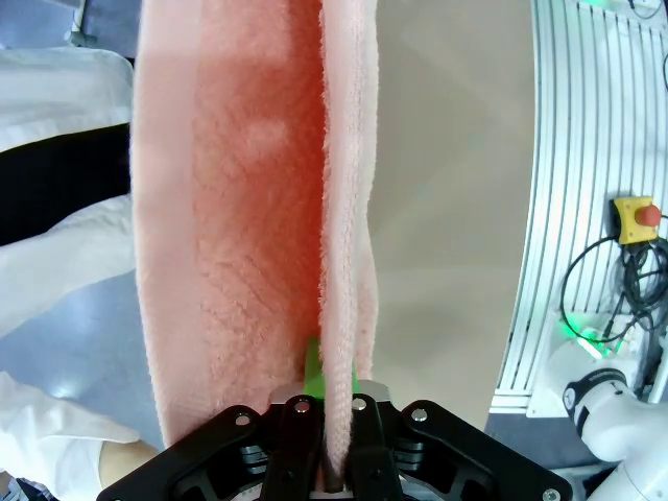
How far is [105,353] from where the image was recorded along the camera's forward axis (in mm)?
1776

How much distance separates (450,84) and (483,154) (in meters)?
0.10

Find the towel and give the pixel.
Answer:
(241, 209)

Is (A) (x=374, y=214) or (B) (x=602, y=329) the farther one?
(B) (x=602, y=329)

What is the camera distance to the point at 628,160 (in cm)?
53.0

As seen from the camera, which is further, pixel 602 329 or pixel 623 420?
pixel 602 329

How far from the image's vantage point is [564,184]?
0.57 meters

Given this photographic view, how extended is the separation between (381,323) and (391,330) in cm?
1.9

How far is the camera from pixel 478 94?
1.440ft

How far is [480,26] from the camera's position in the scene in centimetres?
41.4

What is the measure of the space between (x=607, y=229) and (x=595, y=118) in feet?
0.67

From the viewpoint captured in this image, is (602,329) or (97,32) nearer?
(602,329)

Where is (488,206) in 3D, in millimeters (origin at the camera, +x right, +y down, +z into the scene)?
(208, -68, 472)

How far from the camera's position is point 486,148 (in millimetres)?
454

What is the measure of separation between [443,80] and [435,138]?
0.08 metres

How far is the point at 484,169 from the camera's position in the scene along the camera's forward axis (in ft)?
1.51

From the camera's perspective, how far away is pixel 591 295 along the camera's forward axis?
603 millimetres

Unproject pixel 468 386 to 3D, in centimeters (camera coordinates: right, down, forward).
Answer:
(21.0, 20.1, 53.8)
